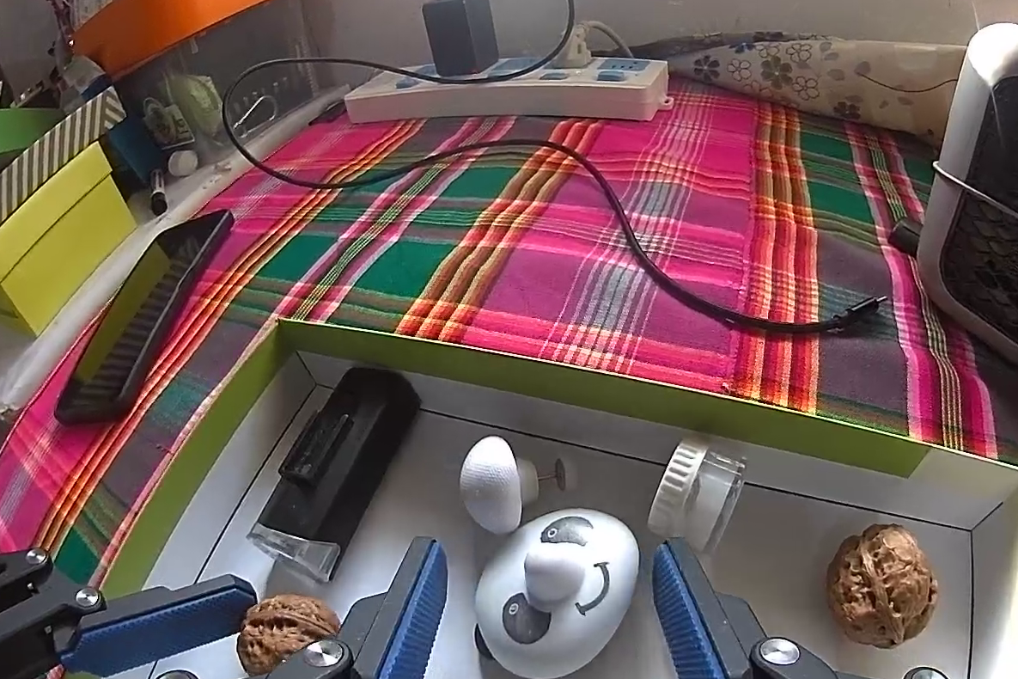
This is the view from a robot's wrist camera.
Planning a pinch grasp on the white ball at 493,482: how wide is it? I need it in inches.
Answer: 0.8 inches
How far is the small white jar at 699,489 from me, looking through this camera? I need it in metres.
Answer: 0.119 metres
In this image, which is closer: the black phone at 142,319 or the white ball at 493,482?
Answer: the white ball
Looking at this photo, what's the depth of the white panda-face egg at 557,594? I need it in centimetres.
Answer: 11.1 centimetres
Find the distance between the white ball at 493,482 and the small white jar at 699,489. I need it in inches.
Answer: 2.0 inches
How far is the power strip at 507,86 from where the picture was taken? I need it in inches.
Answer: 12.4 inches
